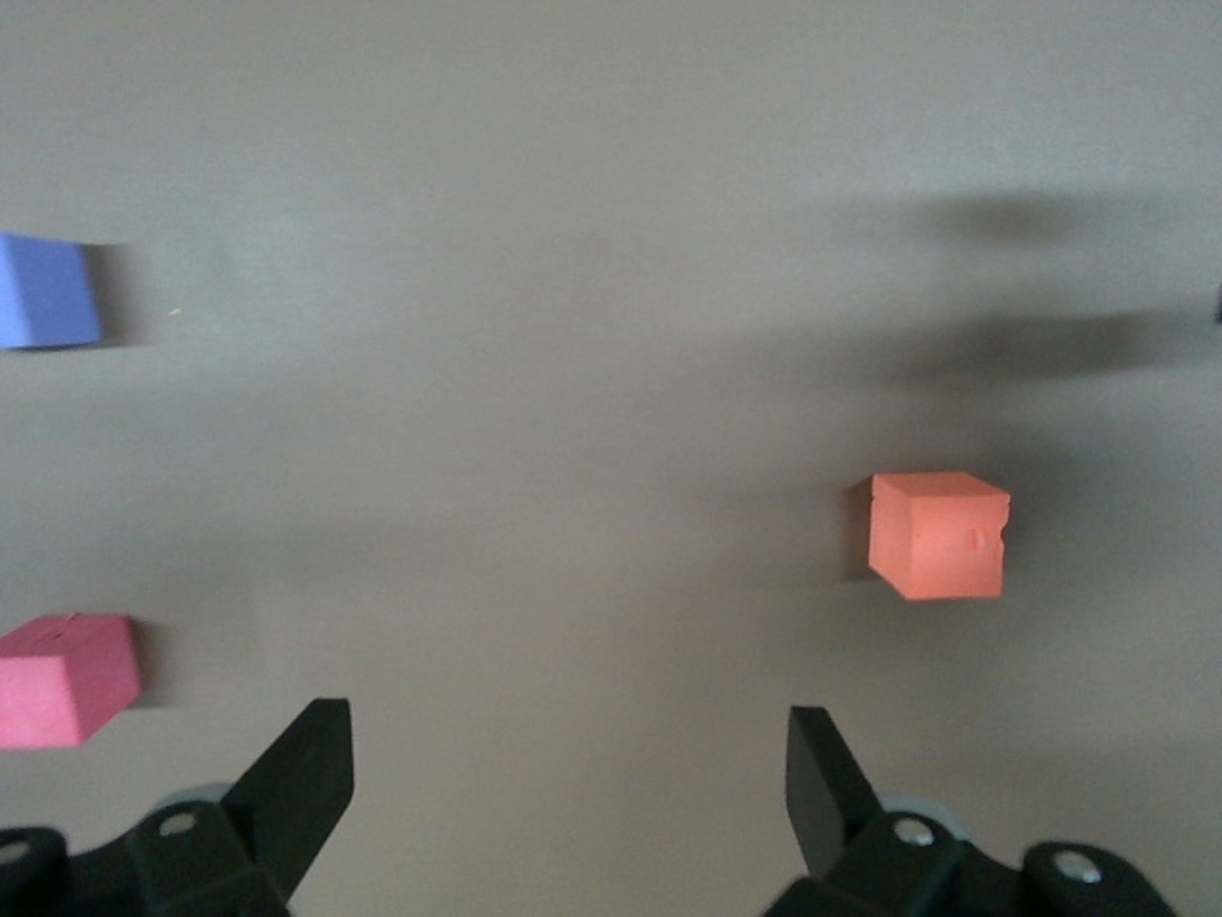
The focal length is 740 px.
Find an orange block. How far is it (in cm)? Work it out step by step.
Pixel: (938, 535)
Endpoints: (869, 535), (1003, 535)
Size in the image = 1003 - 869 = 134 px
Actual size ~ 7.8 cm
Distance from the camera = focal length * actual size / size in the image = 740 * 7.8 / 134 = 43.1 cm
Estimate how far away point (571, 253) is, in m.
0.45
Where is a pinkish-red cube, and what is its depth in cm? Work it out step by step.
Pixel: (63, 679)
Endpoints: (67, 616), (72, 746)
Size in the image = sqrt((72 - 67)**2 + (746 - 616)**2) = 130 px
Actual size ~ 8.4 cm
Distance from the camera = focal length * actual size / size in the image = 740 * 8.4 / 130 = 47.8 cm
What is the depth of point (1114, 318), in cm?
46.1
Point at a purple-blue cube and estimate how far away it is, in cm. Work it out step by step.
Pixel: (42, 293)
Endpoints: (52, 239), (52, 348)
Size in the image = 348 - 239 = 109 px
Actual size ~ 6.3 cm
Distance from the camera = focal length * actual size / size in the image = 740 * 6.3 / 109 = 42.8 cm
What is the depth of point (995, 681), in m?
0.51
